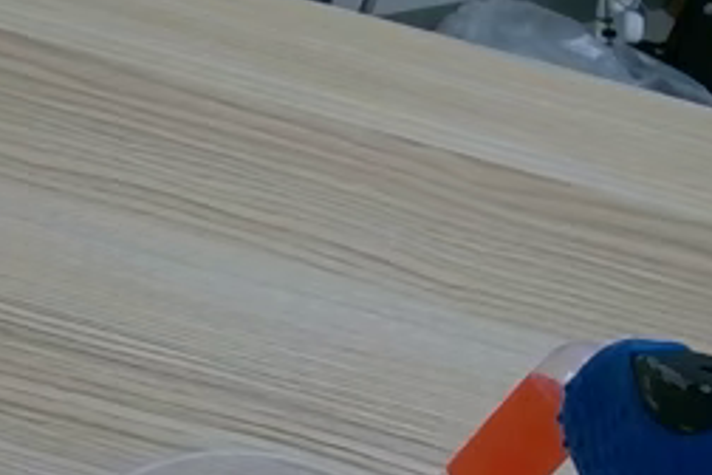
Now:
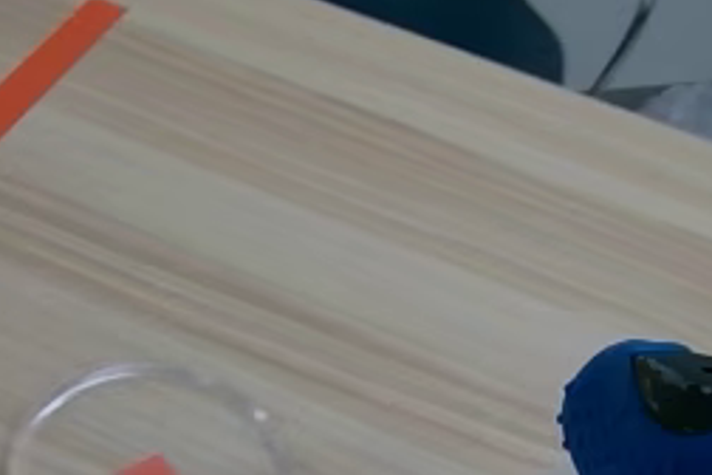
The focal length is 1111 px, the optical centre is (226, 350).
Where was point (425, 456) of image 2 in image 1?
[55, 463]
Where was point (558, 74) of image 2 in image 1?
out of view
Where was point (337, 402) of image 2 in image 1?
out of view
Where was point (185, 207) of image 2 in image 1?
out of view
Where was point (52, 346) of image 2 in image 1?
out of view
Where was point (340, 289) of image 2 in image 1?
out of view
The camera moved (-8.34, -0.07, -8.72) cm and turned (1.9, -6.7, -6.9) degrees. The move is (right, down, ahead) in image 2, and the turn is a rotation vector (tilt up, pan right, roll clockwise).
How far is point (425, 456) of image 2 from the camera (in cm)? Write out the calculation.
Same point in image 1: (55, 463)
Lens distortion: small
Corrected for the turn = (55, 463) rotated by (-1.9, 6.7, 6.9) degrees = (171, 485)
Disparity in x = 171 - 425 = -254 px
Pixels from centre = 171 - 226 = -55 px
Depth = (focal length · move right - pixels from centre · move ahead) / disparity = (1111 · (-8.34) - (-55) · (-8.72)) / (-254) = (-9265.74 - 479.6) / (-254) = -9745.34 / (-254) = 38.4 cm
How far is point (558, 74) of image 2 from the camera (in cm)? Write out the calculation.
Same point in image 1: out of view, so can't triangulate
Depth by eye ≈ 108.3 cm
